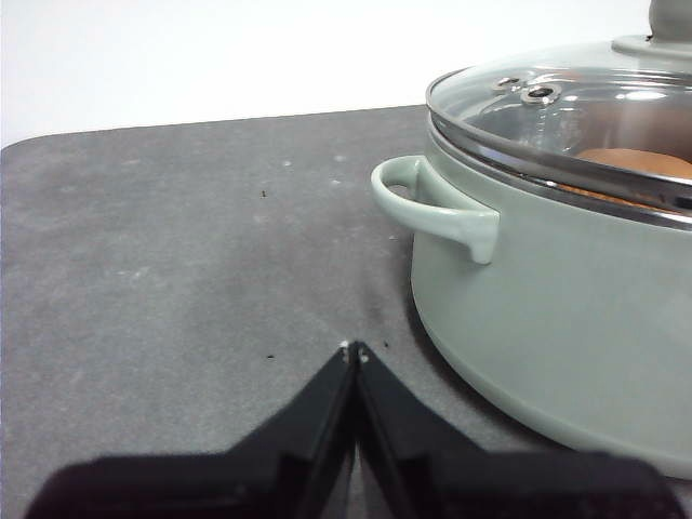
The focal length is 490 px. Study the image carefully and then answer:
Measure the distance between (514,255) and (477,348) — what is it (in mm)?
58

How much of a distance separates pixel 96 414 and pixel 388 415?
0.798 feet

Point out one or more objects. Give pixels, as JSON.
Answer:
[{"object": "lid", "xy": [562, 108]}, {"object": "orange-brown potato", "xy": [638, 167]}]

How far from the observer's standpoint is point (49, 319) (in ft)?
1.133

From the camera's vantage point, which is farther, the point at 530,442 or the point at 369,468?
the point at 530,442

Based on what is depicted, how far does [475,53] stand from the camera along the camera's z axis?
754mm

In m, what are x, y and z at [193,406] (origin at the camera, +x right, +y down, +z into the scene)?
(-0.091, 0.082, 0.277)

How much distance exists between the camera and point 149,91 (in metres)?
0.691

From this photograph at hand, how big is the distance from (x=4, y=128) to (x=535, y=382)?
0.759 m

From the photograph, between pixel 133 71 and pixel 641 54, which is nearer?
pixel 641 54

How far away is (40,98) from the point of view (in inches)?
26.24

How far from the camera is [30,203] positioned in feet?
1.652

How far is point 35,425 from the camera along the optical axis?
0.269 m

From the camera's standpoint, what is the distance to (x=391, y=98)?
0.766 metres

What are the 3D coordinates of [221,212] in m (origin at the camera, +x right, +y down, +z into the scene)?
(-0.129, -0.047, 0.477)

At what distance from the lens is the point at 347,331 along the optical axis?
1.067 ft

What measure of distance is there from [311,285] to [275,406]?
11.4 cm

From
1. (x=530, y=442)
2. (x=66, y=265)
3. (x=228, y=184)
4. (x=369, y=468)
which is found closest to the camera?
(x=369, y=468)
